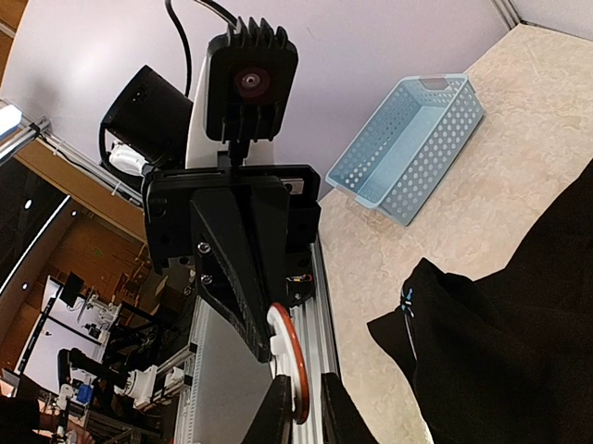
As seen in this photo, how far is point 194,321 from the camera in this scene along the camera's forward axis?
995mm

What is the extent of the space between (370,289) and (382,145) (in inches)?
12.85

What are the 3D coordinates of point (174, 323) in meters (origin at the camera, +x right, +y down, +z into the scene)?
(-1.490, 1.205, 3.460)

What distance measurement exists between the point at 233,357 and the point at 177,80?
65.5 centimetres

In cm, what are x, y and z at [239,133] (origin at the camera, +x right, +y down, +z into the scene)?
(-2.6, -3.9, 13.4)

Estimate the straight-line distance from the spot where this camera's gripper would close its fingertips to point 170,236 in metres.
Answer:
0.106

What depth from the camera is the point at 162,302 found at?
11.548 feet

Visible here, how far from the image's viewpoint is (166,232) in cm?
15.7

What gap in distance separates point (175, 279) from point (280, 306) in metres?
4.279

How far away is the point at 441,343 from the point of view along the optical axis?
0.201 meters

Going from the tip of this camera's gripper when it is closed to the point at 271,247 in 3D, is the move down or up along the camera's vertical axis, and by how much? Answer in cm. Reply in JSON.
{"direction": "up", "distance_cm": 4.2}

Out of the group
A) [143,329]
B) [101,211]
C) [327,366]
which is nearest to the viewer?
[327,366]

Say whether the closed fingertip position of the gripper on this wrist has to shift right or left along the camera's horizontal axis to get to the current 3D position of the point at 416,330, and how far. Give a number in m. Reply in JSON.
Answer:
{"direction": "right", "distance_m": 0.089}

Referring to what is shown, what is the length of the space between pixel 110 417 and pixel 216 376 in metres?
2.594

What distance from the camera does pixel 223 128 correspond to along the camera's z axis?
13.0cm

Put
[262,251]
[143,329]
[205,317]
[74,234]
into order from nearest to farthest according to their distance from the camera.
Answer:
1. [262,251]
2. [205,317]
3. [143,329]
4. [74,234]

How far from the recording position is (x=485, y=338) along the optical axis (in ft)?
0.636

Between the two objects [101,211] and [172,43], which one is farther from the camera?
[101,211]

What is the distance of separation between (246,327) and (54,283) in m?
3.740

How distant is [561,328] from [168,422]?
3.285 m

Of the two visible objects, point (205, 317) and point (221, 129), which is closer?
point (221, 129)

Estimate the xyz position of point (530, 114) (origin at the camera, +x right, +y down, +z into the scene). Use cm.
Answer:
(38.0, -17.9, 40.0)

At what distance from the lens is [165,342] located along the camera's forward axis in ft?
11.016

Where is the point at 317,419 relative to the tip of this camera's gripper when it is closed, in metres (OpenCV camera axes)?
(0.027, 0.248, 0.325)

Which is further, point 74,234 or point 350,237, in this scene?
point 74,234

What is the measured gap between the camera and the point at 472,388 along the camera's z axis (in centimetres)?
18.9

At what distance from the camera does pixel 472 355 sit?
0.636 feet
